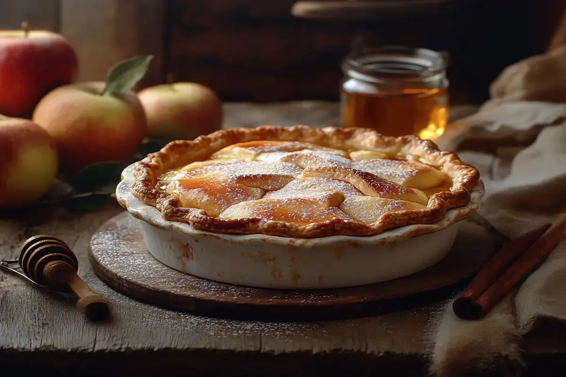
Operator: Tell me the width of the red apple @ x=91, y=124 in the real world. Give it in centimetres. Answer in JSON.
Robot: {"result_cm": 8.8}
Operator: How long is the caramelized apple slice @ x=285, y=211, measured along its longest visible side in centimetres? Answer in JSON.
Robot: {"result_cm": 7.7}
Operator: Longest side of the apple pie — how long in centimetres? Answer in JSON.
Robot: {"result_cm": 22.2}
